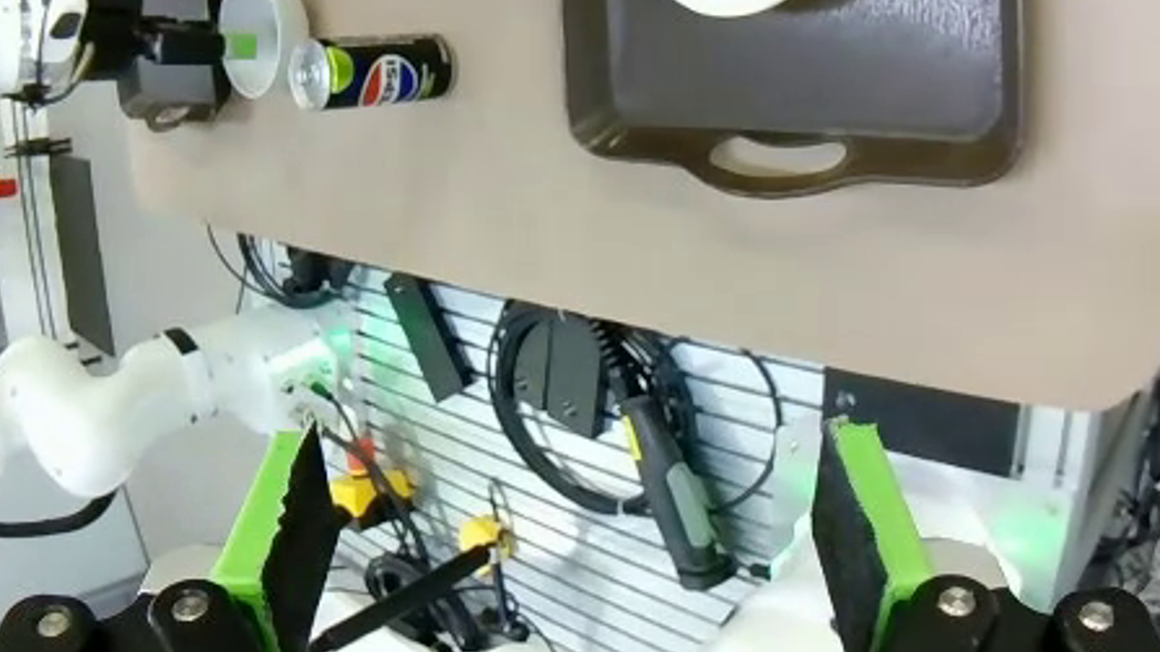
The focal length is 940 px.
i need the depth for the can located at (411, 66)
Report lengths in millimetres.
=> Roughly 664 millimeters.
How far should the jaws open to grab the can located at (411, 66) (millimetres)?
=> Roughly 45 millimeters.
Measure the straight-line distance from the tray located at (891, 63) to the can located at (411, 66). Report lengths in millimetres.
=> Roughly 342 millimeters.
